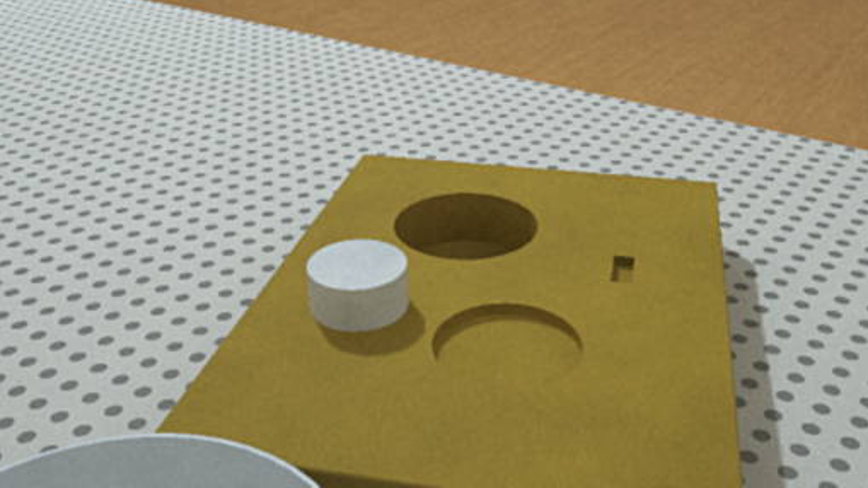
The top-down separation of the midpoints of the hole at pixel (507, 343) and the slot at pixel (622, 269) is 55 millimeters.
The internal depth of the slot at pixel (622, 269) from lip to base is 3 millimeters.
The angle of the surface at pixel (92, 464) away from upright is 7 degrees.
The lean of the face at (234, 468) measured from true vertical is 8 degrees.
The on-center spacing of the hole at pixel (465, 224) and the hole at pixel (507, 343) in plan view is 71 millimeters.
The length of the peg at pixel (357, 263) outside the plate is 14 millimeters.
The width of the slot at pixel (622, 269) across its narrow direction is 6 millimeters.
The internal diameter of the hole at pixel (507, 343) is 41 millimeters.
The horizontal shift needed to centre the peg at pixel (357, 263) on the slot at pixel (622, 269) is 82 millimeters.
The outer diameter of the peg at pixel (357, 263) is 29 millimeters.
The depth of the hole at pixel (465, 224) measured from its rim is 20 millimeters.
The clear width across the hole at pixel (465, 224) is 49 millimeters.
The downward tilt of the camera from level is 29 degrees.
